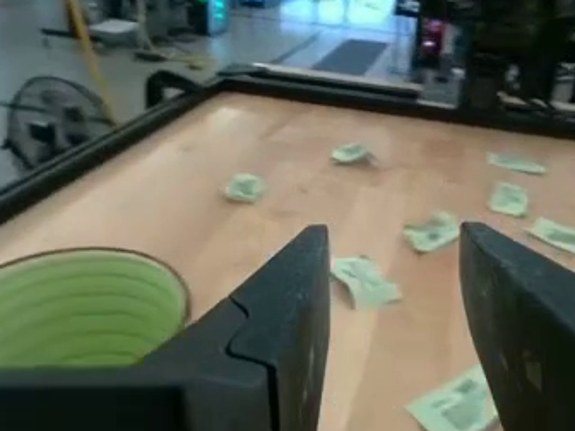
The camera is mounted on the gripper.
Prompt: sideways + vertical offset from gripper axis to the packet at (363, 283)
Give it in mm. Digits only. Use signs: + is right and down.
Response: [6, 170]

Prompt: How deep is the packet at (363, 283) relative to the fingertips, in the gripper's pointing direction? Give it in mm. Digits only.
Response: 237

